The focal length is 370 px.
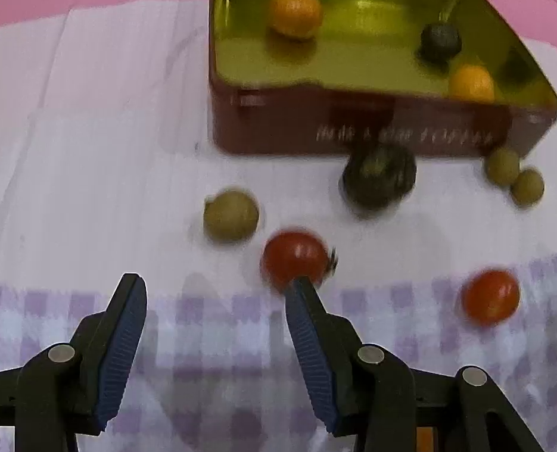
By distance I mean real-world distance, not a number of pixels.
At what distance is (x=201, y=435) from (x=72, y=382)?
90 mm

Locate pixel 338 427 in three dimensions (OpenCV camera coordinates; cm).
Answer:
(1.5, 4.4, 7.1)

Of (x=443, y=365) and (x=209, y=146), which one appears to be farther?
(x=209, y=146)

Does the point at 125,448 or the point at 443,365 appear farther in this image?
the point at 443,365

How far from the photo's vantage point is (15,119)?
0.191m

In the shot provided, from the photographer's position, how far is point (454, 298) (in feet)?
0.583

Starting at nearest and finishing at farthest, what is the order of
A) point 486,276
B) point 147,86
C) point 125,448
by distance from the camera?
point 125,448 → point 486,276 → point 147,86

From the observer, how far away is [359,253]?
182mm

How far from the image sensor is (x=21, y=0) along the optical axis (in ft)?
0.833

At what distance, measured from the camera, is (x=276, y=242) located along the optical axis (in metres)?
0.156

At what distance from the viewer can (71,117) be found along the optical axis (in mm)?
197

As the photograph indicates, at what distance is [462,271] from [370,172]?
0.077 meters

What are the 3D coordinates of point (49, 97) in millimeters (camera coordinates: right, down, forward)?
(-153, -86, 202)

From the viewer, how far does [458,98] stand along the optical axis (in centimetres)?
16.9

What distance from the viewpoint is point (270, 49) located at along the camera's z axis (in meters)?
0.240

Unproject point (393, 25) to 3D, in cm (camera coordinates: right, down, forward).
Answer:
(10.7, -16.8, 27.5)

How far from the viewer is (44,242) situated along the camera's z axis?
0.529 feet

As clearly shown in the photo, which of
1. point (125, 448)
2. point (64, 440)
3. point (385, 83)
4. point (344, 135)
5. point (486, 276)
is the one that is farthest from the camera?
point (385, 83)

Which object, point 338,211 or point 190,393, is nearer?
point 190,393

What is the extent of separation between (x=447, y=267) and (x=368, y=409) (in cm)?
13.7

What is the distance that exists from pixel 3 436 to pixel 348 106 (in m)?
0.233

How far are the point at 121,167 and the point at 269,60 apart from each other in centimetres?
12.6

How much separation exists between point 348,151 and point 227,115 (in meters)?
0.072
